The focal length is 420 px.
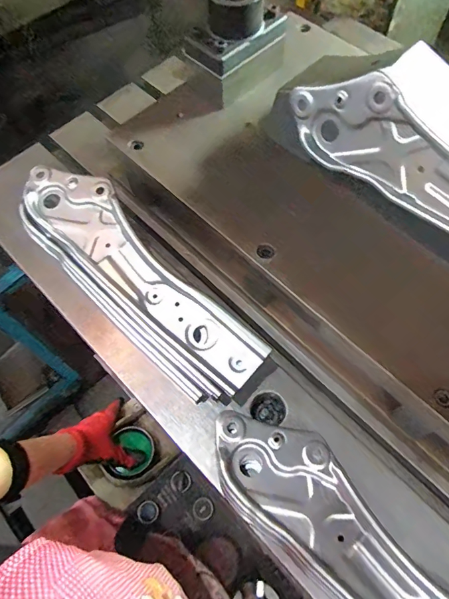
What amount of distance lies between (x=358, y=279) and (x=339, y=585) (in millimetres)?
338

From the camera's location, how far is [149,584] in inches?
13.58

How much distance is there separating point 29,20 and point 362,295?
2640 mm

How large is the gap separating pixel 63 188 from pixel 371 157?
427 millimetres

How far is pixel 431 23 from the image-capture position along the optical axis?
3.125 ft

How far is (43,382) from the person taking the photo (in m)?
1.421

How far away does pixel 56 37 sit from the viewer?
2402 mm

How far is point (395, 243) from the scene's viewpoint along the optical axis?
0.513 metres

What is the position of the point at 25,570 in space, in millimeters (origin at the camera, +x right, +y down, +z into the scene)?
(-118, 160, 249)

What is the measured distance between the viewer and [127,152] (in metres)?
0.584

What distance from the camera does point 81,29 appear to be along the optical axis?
2407mm

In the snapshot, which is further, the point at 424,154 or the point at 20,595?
the point at 424,154

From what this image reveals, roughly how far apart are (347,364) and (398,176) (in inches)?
9.20

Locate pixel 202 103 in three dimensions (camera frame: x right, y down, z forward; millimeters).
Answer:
(-32, -288, 619)

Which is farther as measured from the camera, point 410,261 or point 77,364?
point 77,364

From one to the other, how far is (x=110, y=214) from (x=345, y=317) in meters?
0.350

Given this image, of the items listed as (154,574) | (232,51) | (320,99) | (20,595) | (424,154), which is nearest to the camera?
(20,595)

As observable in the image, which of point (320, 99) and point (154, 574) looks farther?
point (320, 99)

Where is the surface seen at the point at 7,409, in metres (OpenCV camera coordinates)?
(-0.713, 0.361, 1.385)

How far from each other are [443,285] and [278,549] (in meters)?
0.353

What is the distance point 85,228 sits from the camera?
23.44 inches

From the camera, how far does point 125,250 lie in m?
0.588

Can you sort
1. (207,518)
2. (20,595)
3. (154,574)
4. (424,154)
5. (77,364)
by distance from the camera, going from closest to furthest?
(20,595), (154,574), (424,154), (207,518), (77,364)
